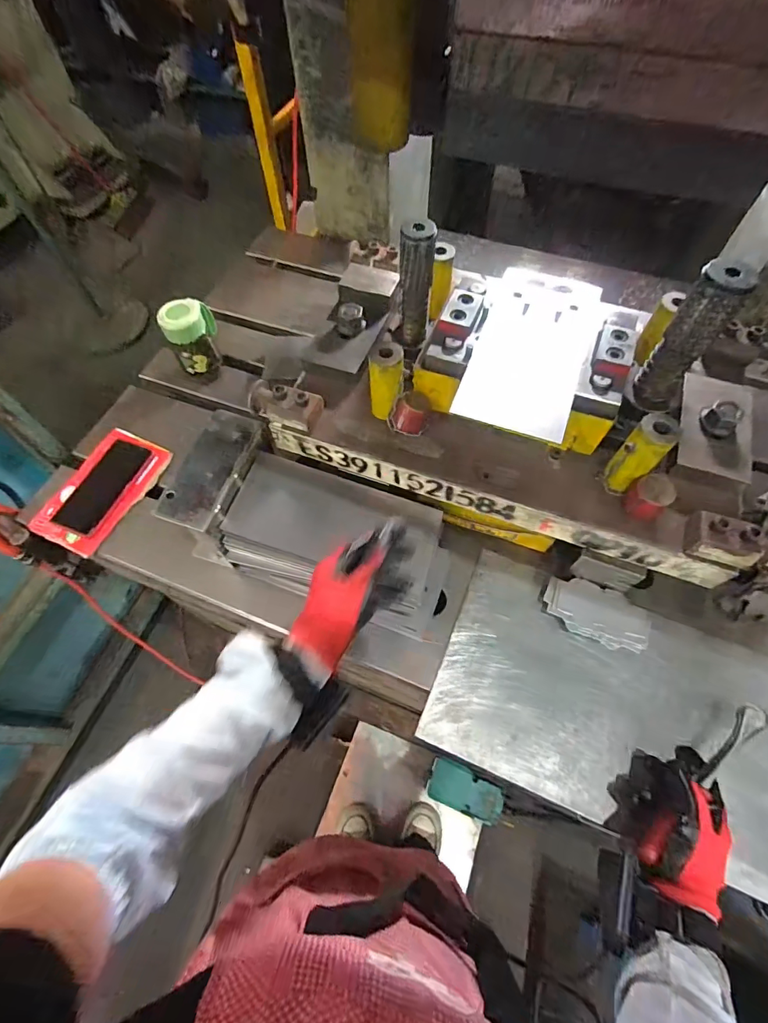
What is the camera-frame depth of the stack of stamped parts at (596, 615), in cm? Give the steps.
Edges: (544, 593), (649, 635)
Actual span across the line of sight ≈ 14.5 cm
Span in pixels = √((649 − 544)² + (635 − 593)²) = 113 px
Focal length ≈ 450 px
Distance from the camera = focal length × actual span ÷ span in pixels = 450 × 14.5 ÷ 113 = 57.7 cm
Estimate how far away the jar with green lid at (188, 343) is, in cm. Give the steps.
Edges: (169, 301), (214, 377)
Actual span across the line of sight ≈ 14.7 cm
Span in pixels = √((214 − 169)² + (377 − 301)²) = 88 px
Distance from the camera = focal length × actual span ÷ span in pixels = 450 × 14.7 ÷ 88 = 75.2 cm
